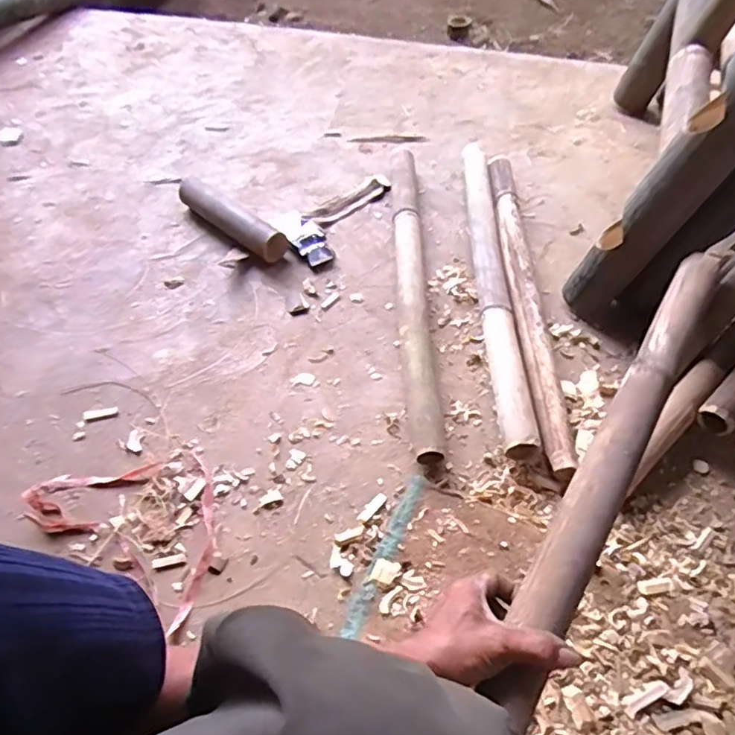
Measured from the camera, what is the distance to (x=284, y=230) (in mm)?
1019

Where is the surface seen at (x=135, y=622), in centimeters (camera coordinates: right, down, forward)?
(-13.9, 15.4, 33.2)

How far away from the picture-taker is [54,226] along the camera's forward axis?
1.054m

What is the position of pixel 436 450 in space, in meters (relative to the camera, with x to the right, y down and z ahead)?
(0.087, 0.109, 0.740)

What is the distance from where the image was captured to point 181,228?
3.486ft

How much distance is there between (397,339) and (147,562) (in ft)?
1.525

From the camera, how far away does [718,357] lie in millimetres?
809

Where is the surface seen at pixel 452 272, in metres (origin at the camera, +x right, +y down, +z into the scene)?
(0.139, -0.152, 0.981)

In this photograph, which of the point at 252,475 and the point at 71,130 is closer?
the point at 252,475

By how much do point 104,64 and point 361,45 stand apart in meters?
0.605

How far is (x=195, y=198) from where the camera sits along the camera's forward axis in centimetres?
105.0

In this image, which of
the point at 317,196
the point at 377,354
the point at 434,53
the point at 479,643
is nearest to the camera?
the point at 479,643

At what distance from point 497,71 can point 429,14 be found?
28.22 inches

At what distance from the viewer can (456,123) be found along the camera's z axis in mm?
1252

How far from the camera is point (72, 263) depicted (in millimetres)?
1008

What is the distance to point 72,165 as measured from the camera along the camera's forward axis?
1152mm

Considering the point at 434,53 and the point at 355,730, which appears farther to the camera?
the point at 434,53

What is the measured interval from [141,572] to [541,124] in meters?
1.129

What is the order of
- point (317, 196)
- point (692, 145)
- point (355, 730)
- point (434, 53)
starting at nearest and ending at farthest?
point (355, 730) → point (692, 145) → point (317, 196) → point (434, 53)

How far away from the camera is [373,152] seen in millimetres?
1190

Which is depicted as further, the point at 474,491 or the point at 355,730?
the point at 474,491

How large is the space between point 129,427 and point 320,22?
1677 millimetres

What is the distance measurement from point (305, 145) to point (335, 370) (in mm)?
578
